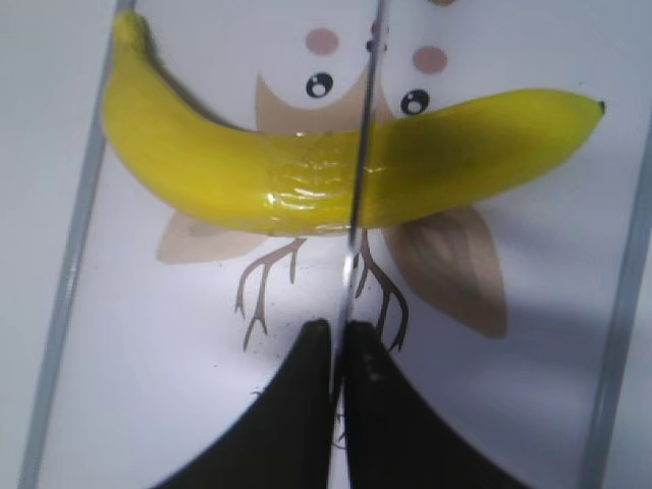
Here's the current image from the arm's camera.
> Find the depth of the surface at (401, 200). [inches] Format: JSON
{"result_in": 6.5}
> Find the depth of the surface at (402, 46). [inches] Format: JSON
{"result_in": 7.8}
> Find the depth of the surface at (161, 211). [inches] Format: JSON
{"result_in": 8.2}
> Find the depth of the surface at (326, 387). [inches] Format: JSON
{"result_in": 3.5}
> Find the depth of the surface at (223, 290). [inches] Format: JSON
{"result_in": 8.0}
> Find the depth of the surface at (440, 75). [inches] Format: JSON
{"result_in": 7.8}
